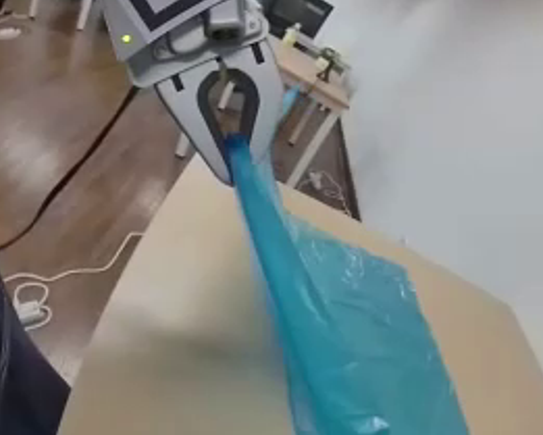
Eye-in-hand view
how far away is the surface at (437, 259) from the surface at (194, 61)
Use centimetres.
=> I get 133.4 centimetres.
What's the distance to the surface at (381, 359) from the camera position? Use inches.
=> 15.5 inches, roughly.
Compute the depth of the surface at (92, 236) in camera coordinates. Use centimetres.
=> About 134.4 centimetres from the camera.
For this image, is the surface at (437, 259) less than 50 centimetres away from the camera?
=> nope
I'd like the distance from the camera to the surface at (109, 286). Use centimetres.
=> Roughly 118.5 centimetres.
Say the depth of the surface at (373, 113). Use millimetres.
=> Approximately 3087 millimetres.
